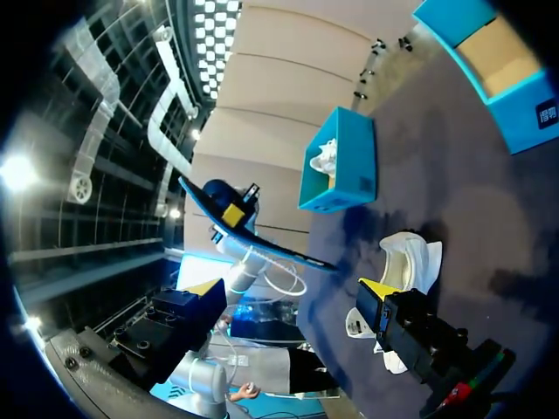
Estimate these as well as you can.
I'd like the distance from the camera to pixel x=318, y=127. (Unit: metres) Format: JSON
Answer: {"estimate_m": 2.26}
Pixel x=259, y=215 is how far from the camera? (Unit: metres) Format: JSON
Answer: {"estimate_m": 1.99}
How long would a straight line from pixel x=259, y=215 to pixel x=314, y=217 be? (Unit: metres) Format: JSON
Answer: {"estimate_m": 1.09}
Are the camera and pixel x=212, y=264 separated by more than 3 m? Format: JSON
Answer: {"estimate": false}
Need depth of pixel x=314, y=217 from the camera. (Unit: metres) Format: JSON
Answer: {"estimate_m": 1.01}
Can you tell me whether pixel x=250, y=299 or pixel x=331, y=119 is closer to the camera? Format: JSON
Answer: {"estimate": "pixel x=331, y=119"}
At what distance from the camera does pixel x=371, y=215 appear? (Unit: metres) Format: JSON
Answer: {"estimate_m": 0.51}
Checking: how far is pixel x=331, y=119 from pixel x=318, y=127? (Unit: metres) Format: JSON
Answer: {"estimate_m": 1.89}
